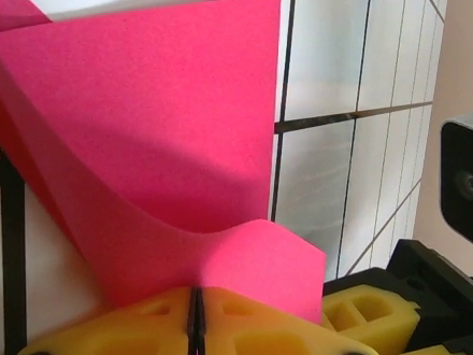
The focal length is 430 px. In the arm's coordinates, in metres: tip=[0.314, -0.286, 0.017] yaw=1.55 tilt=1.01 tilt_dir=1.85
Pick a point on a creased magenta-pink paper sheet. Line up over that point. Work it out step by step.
Creased magenta-pink paper sheet: at (133, 116)
Going straight down, the gripper lands at: (161, 292)
Gap right in the image: about -0.012 m
Gap up in the image: about 0.043 m
Image right, in the arm's axes = (cos(yaw), sin(yaw)) = (cos(1.55), sin(1.55)) = (0.021, 1.000)
Image up, in the arm's axes = (-sin(yaw), cos(yaw)) = (-1.000, 0.021)
Move = gap right * image right + gap up * image up = -0.012 * (0.021, 1.000) + 0.043 * (-1.000, 0.021) = (-0.043, -0.011) m
Goal = tip + move = (0.314, -0.286) + (-0.043, -0.011) = (0.271, -0.297) m
Length of the move = sqrt((-0.043)^2 + (-0.011)^2) = 0.044 m
Lined up before moving (within 0.02 m)? 0.044 >= 0.02, so no
